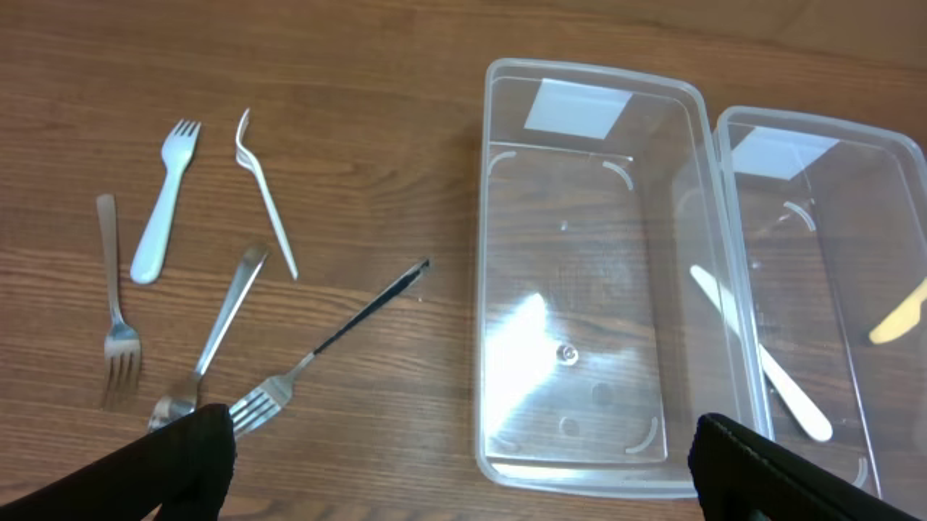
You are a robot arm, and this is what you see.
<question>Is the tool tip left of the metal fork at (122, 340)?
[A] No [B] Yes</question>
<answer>[A] No</answer>
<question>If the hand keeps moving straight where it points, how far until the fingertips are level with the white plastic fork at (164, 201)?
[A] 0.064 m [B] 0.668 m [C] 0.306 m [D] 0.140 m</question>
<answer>[C] 0.306 m</answer>
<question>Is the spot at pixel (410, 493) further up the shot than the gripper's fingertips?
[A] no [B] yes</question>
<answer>[A] no</answer>
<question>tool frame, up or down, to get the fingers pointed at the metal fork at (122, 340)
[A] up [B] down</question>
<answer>[B] down</answer>
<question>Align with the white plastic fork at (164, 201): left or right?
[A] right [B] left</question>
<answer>[B] left</answer>
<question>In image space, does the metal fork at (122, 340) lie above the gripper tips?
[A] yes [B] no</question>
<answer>[A] yes</answer>
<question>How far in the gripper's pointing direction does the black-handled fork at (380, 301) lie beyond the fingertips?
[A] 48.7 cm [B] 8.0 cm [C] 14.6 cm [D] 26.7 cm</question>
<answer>[D] 26.7 cm</answer>
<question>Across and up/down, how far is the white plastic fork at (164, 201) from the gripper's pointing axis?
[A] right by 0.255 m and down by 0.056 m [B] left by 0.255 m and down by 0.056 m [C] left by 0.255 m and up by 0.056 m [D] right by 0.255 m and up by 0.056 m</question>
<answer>[B] left by 0.255 m and down by 0.056 m</answer>
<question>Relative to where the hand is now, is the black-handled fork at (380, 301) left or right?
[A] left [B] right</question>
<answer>[A] left</answer>
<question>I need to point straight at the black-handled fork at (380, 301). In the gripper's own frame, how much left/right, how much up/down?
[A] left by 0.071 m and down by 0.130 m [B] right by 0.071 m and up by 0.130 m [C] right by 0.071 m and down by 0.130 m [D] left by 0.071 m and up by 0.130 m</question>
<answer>[A] left by 0.071 m and down by 0.130 m</answer>
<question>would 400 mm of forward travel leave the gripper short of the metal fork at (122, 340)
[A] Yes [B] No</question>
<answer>[B] No</answer>
